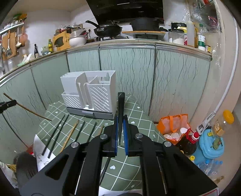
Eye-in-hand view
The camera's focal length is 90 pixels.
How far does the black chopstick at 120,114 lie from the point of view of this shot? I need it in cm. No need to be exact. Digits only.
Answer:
11
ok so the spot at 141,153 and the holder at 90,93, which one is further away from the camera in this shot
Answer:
holder at 90,93
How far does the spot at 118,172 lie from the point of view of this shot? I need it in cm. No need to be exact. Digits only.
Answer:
20
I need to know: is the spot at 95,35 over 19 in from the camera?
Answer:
Yes.
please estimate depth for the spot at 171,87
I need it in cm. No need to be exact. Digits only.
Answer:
61
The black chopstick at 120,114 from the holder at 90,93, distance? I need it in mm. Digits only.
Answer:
249
